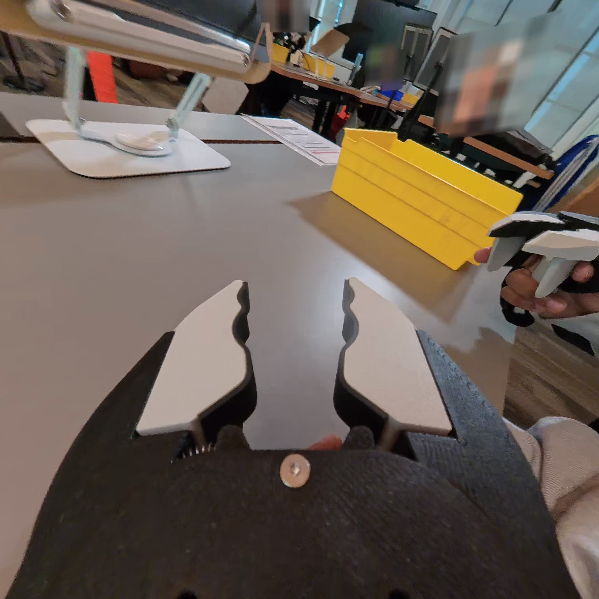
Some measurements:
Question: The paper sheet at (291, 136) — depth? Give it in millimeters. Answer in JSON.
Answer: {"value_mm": 673}

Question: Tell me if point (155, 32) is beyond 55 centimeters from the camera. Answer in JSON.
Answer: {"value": false}

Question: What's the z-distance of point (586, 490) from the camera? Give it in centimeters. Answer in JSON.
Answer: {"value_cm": 24.5}

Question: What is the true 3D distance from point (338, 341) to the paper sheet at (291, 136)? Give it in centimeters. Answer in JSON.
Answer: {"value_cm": 65.0}

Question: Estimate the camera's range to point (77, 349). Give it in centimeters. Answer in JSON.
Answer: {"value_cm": 16.6}

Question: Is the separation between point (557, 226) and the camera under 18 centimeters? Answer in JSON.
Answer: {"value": false}

